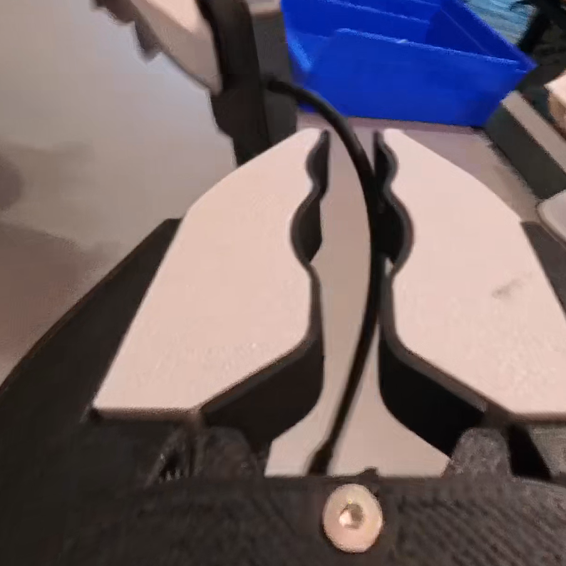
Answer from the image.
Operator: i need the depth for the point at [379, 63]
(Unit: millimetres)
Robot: Looks like 463 millimetres.
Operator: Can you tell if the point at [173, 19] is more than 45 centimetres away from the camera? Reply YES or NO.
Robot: NO
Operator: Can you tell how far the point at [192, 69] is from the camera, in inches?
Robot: About 7.6 inches.
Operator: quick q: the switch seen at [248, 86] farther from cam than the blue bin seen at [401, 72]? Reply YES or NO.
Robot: NO
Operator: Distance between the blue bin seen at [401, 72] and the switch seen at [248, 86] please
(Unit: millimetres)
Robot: 357 millimetres
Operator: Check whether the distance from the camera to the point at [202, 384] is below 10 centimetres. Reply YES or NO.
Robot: YES
